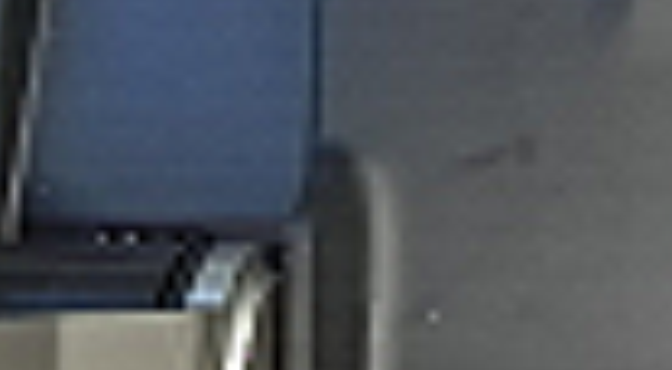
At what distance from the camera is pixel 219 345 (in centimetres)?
32.1

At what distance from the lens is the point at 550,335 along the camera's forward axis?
15.48 inches

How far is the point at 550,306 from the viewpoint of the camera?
39.5cm

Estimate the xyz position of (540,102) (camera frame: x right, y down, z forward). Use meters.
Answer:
(0.092, -0.037, 0.410)

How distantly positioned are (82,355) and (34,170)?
276mm

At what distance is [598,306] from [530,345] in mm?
34

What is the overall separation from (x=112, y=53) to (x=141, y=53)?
1.9 centimetres

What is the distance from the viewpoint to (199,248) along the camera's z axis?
35.3 cm

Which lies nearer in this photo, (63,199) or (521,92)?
(521,92)

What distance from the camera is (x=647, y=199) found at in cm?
39.5

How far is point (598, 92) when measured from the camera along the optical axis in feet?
1.330

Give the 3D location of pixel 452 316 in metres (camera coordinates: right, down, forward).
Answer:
(0.053, 0.060, 0.400)

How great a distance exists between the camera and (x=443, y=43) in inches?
16.61

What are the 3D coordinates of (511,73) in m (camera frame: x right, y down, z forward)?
(0.079, -0.050, 0.414)

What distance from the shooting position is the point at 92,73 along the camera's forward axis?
1.694ft

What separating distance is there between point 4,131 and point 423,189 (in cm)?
25.0

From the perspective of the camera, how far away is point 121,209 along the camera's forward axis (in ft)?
1.597

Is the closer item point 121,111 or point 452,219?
point 452,219

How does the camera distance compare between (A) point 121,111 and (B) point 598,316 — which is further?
(A) point 121,111

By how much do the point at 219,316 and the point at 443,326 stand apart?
12.0 cm

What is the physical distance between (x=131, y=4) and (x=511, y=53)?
230mm
